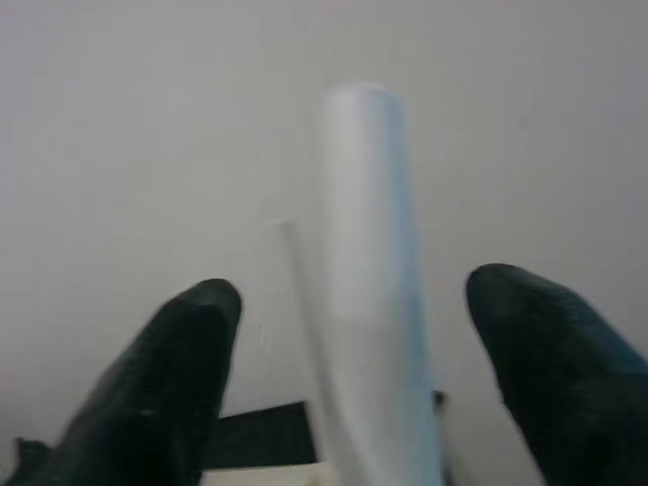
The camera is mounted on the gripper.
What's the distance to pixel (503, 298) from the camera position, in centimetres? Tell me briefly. Pixel (503, 298) sits 8.3 cm from the camera.
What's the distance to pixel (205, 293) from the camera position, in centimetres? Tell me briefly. Pixel (205, 293) sits 8.8 cm from the camera.
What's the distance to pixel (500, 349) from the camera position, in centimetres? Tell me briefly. Pixel (500, 349) sits 8.3 cm from the camera.
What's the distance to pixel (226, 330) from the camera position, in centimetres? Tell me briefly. Pixel (226, 330) sits 8.8 cm from the camera.
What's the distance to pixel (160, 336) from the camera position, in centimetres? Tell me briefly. Pixel (160, 336) sits 7.1 cm from the camera.
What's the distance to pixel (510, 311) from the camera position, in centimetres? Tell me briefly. Pixel (510, 311) sits 7.9 cm from the camera.
